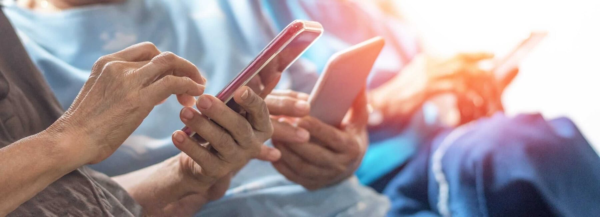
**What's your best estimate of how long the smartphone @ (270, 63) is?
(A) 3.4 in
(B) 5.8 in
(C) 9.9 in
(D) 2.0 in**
B

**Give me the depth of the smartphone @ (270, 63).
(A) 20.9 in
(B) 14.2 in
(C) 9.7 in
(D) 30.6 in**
A

